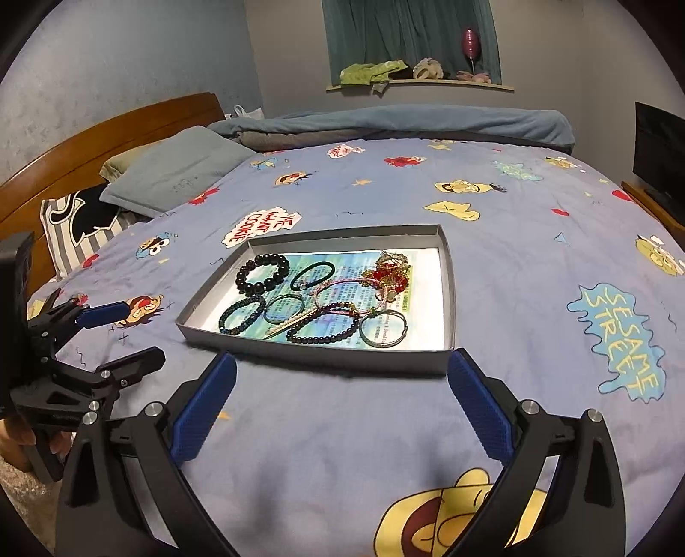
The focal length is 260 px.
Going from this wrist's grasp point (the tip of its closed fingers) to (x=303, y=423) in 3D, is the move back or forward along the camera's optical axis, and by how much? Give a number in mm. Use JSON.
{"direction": "forward", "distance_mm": 51}

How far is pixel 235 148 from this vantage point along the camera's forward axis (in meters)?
1.125

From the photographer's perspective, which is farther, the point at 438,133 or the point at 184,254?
the point at 438,133

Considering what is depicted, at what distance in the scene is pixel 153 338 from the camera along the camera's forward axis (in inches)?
11.22

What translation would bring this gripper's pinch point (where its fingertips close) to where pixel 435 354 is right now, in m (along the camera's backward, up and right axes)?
(-0.044, -0.016, 0.067)

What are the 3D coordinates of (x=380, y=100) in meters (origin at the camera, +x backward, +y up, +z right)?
(-1.838, 1.536, 0.349)

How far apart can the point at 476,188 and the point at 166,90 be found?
5.929 feet

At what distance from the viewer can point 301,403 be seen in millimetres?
195

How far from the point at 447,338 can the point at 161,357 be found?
0.228 metres

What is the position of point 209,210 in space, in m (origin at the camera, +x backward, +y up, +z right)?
(-0.649, 0.196, -0.357)

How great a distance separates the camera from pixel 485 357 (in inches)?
7.52

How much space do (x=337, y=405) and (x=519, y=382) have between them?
5.84 inches

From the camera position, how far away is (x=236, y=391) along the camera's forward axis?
0.214 m

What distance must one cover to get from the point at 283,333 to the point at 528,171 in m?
0.738

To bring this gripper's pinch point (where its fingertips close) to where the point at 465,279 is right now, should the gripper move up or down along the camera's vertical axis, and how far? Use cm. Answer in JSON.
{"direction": "up", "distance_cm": 3.8}

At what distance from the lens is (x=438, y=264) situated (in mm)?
300

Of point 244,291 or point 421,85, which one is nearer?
point 244,291

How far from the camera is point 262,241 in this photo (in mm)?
397

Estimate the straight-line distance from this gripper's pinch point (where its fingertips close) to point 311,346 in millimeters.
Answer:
77

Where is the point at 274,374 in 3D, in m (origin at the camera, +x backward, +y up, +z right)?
(-0.223, -0.084, -0.058)

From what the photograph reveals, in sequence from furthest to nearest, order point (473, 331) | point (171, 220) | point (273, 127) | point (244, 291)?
point (273, 127), point (171, 220), point (244, 291), point (473, 331)

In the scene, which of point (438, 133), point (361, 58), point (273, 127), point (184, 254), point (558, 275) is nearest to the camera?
point (558, 275)

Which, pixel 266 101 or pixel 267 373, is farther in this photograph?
pixel 266 101

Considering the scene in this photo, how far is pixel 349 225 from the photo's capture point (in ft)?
1.406

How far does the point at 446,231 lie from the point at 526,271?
0.136m

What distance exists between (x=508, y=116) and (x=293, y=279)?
3.783 ft

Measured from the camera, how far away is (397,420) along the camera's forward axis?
6.58 inches
